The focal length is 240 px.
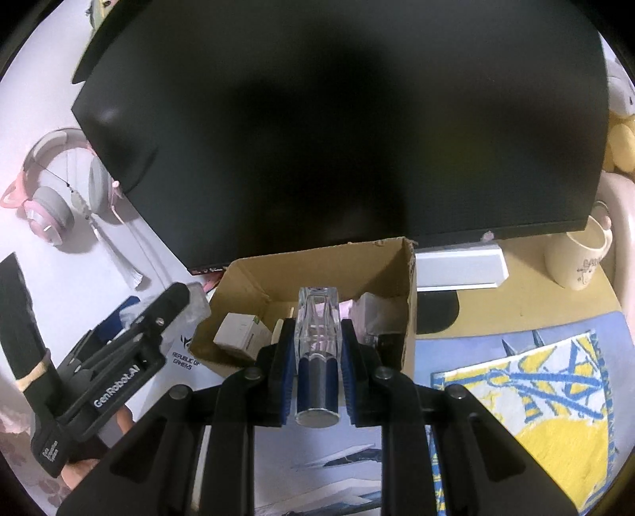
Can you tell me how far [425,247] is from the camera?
25.2 cm

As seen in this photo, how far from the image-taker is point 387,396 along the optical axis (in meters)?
0.069

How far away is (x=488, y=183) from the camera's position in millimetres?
176

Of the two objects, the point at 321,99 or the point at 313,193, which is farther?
the point at 313,193

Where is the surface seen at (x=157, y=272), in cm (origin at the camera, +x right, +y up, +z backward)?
(-32.7, -1.7, -42.8)

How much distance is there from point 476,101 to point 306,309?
0.643 feet

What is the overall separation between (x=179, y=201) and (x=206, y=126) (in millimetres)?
115

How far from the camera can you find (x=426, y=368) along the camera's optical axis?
0.769ft

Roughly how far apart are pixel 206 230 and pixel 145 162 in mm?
122

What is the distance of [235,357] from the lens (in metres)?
0.276

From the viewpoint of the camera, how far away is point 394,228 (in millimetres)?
242

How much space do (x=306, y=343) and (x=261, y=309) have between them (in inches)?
10.92

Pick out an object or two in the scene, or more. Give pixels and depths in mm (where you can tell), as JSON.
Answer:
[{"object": "blue-yellow mat", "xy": [536, 397]}, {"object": "large black monitor", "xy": [337, 119], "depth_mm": 168}, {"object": "cardboard box", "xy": [409, 302], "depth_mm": 184}, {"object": "small white carton", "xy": [240, 335], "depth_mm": 255}, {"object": "silver cap", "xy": [318, 353], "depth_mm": 101}, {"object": "cream mug", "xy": [580, 254]}]

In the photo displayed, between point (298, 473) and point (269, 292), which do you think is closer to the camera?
point (298, 473)

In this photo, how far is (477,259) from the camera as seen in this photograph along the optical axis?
0.249 meters

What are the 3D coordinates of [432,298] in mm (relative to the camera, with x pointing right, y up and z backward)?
(154, -46, -297)

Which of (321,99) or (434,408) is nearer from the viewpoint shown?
(434,408)

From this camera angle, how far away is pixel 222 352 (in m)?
0.275
